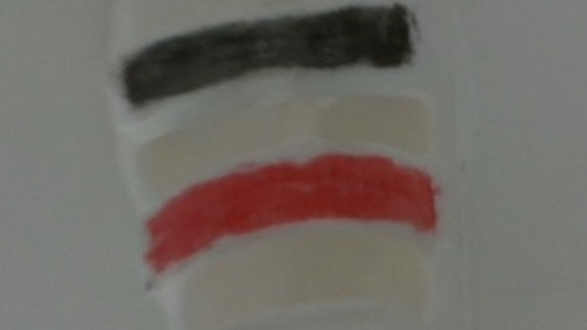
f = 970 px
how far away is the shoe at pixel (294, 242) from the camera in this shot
~6.2 in

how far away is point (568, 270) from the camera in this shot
~6.5 in

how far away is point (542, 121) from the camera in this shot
~6.4 in

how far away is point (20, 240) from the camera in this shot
~6.6 in

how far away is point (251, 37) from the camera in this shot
~6.3 in

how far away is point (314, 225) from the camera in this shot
~6.2 in

